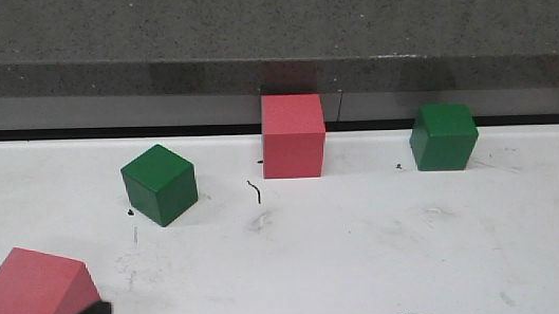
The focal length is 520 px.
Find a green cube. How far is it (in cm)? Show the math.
Location: (159, 180)
Edges: (139, 155), (183, 211)
Size in pixels = √((183 − 139)² + (211 − 155)²) = 71 px
Actual size ≈ 6.6 cm
Distance from the camera = focal length × actual size ÷ size in pixels = 520 × 6.6 ÷ 71 = 48.3 cm
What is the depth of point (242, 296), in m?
0.446
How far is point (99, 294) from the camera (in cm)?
44.8
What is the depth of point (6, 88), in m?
0.526
